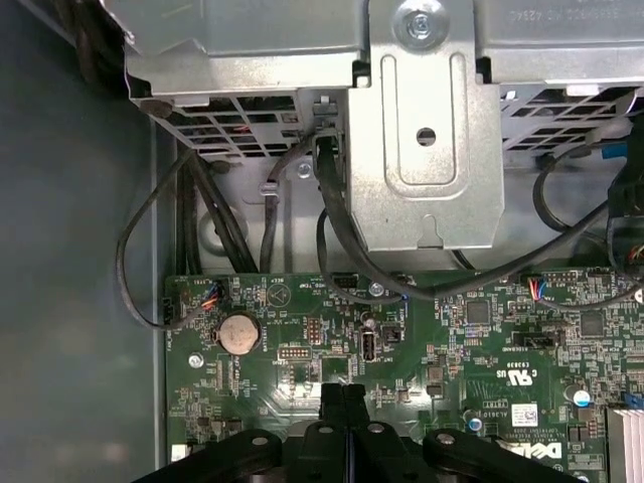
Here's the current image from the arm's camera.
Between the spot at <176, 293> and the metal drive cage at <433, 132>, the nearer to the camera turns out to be the metal drive cage at <433, 132>.
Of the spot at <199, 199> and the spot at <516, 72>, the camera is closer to the spot at <516, 72>.
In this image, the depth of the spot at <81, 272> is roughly 5.6 inches.
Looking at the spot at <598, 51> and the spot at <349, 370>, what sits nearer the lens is the spot at <598, 51>.
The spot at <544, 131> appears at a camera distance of 7.1 inches.
